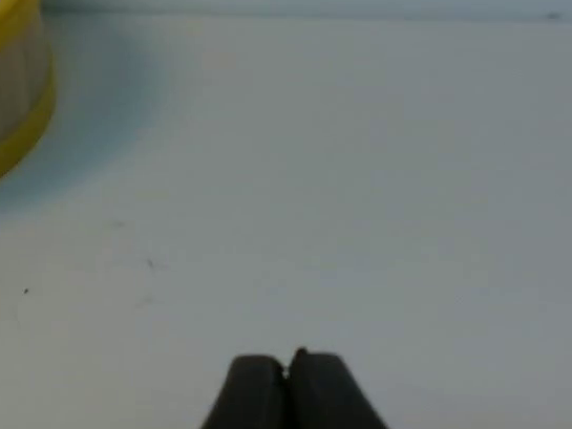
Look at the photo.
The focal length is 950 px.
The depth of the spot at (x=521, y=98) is 0.475 meters.
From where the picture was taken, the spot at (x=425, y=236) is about 0.385 meters away.
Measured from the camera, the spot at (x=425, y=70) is 0.497 meters away.
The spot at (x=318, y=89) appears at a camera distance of 0.482 meters.
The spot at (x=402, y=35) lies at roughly 0.532 meters from the camera.
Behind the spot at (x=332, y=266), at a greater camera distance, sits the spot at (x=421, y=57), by 0.141 meters.
